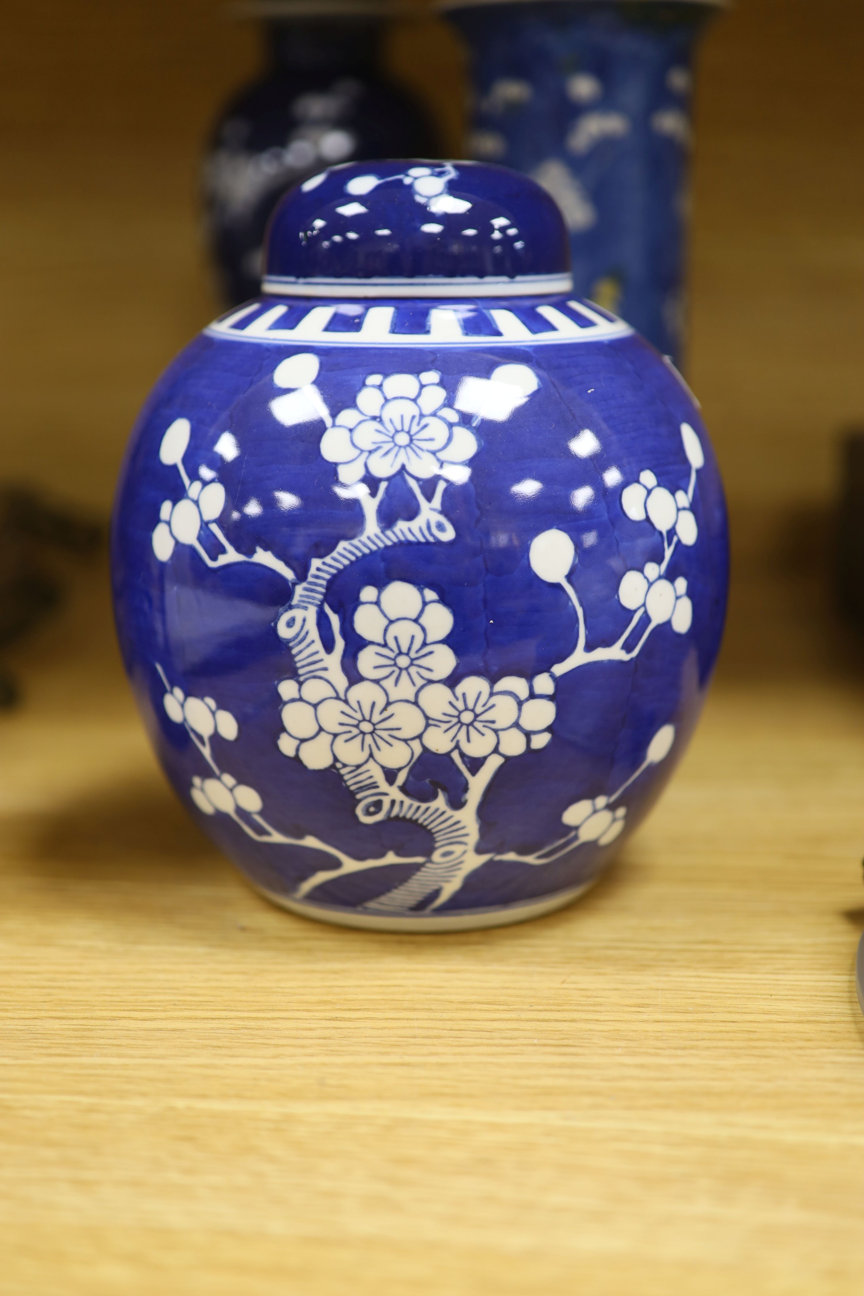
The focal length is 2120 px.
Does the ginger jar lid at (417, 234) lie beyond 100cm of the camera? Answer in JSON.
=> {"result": false}
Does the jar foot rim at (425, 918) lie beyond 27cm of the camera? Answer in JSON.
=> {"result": true}
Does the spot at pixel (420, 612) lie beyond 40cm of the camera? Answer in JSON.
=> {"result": true}
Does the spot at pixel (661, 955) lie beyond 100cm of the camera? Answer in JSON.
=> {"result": false}
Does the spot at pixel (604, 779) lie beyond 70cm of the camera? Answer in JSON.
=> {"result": false}
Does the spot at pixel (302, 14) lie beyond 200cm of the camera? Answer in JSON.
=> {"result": false}
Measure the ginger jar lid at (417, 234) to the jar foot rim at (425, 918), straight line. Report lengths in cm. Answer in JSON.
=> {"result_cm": 18.9}
